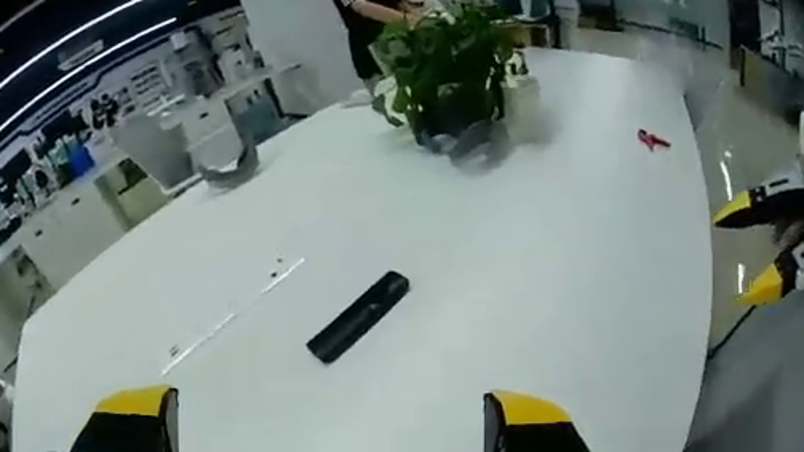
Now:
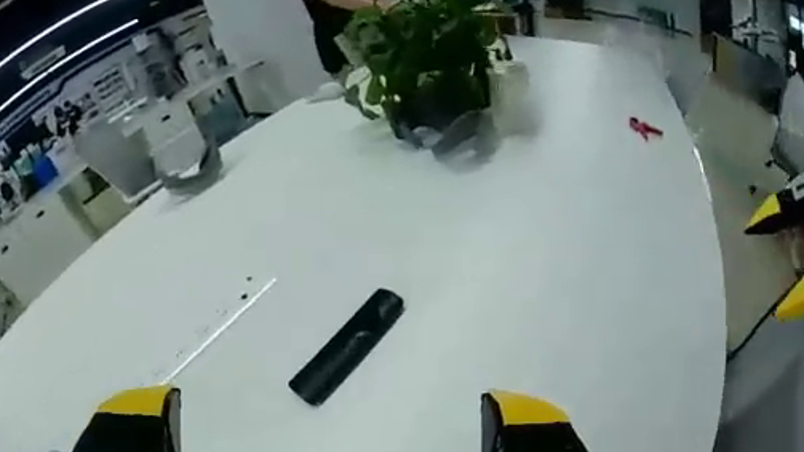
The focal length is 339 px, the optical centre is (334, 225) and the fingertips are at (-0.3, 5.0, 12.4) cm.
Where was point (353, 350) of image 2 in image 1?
[365, 318]
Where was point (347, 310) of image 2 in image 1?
[362, 288]
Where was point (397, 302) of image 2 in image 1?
[403, 283]
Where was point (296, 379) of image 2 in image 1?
[313, 340]
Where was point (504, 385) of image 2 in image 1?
[506, 382]
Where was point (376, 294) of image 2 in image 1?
[386, 275]
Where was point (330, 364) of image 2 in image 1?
[345, 328]
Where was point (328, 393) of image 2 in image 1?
[342, 350]
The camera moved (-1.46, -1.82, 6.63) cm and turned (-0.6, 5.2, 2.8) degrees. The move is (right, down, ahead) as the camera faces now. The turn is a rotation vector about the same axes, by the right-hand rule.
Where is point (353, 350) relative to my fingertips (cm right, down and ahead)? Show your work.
In image 1: (365, 318)
Lens distortion: too large to triangulate
Depth by eye ~ 32.9 cm
Right of the camera ~ 2.0 cm
Down from the camera ~ 12.8 cm
Offset = (right, down, depth) - fingertips = (2.0, 12.8, 32.9) - (-0.3, 5.0, 12.4) = (2.3, 7.8, 20.5) cm
Between the fingers? no
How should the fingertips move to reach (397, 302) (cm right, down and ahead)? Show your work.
In image 1: (403, 283)
Lens distortion: small
Corrected for the turn = (403, 283) rotated by (0.6, -5.2, -2.8) degrees = (374, 276)
Shift in y = 276 - 302 = -26 px
Pixels from centre = 276 - 225 = 51 px
Depth = (focal length * move down - pixels from centre * move ahead) / shift = (339 * (-1.82) - 51 * 6.63) / (-26) = (-616.98 - 338.13) / (-26) = -955.11 / (-26) = 36.7 cm
Right of the camera ~ 7.1 cm
Down from the camera ~ 8.7 cm
Offset = (right, down, depth) - fingertips = (7.1, 8.7, 36.7) - (-0.3, 5.0, 12.4) = (7.4, 3.7, 24.3) cm
Between the fingers? no
